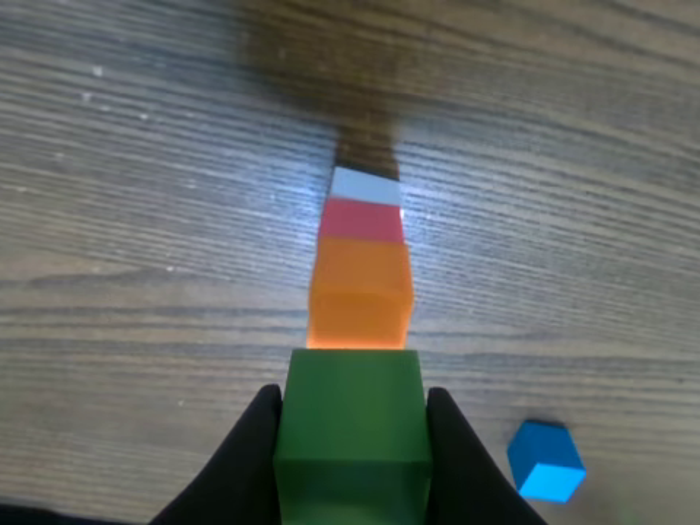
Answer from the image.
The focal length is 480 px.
- the orange cube located at (359, 298) camera depth: 119 millimetres
- estimated depth of the blue cube located at (546, 460): 227 millimetres
- which farther the green cube located at (353, 416) vs the red cube located at (363, 219): the red cube
- the white cube located at (365, 185) observed depth: 171 millimetres
- est. distance the point at (694, 458) to the red cube located at (363, 219): 244 millimetres
- deeper of the point at (356, 374) and the point at (694, 458): the point at (694, 458)
